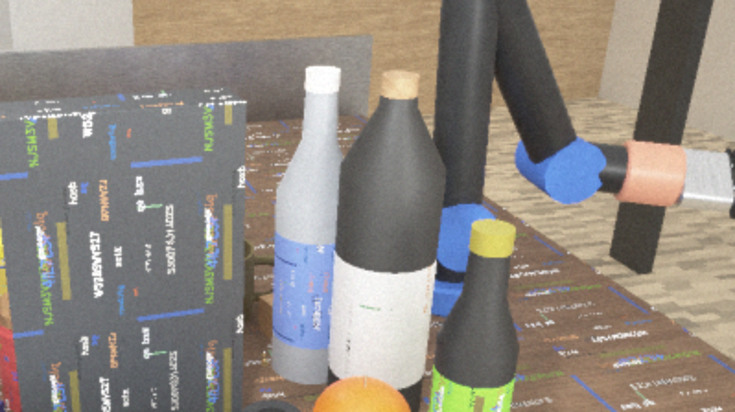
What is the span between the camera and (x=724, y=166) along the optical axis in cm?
109.3

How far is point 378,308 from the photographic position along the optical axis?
737 millimetres

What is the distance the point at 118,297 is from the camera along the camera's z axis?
663mm

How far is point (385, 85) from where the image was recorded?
2.308ft

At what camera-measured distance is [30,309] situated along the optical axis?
0.63m

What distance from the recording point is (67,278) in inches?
25.14

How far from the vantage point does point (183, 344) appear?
704mm

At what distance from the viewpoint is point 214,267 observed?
69.0 centimetres

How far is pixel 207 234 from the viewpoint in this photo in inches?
26.66
